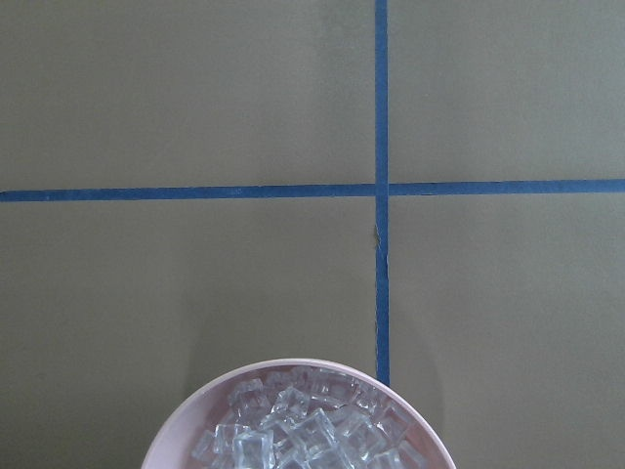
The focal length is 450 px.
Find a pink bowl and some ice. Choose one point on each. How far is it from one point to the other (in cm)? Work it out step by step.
Pink bowl: pixel (205, 405), depth ≈ 30.5 cm
Ice: pixel (252, 447), depth ≈ 29.7 cm
Difference in the image plane ≈ 4.1 cm
Depth difference = 30.5 - 29.7 = 0.8 cm
Straight-line distance = sqrt(difference in the image plane^2 + depth difference^2) = sqrt(4.1^2 + 0.8^2) = 4.2 cm
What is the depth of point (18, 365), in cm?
39.0
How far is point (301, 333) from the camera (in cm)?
36.7
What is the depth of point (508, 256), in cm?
35.5
